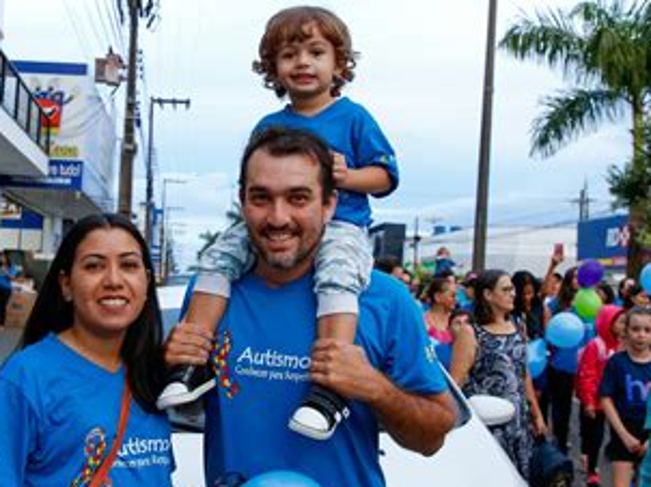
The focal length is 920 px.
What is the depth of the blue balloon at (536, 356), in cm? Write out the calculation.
Endpoints: (537, 338), (537, 379)
Real size ≈ 35.1 cm
Size in pixels = 379 - 338 = 41 px
Distance = focal length × real size / size in pixels = 920 × 35.1 / 41 = 787.6 cm
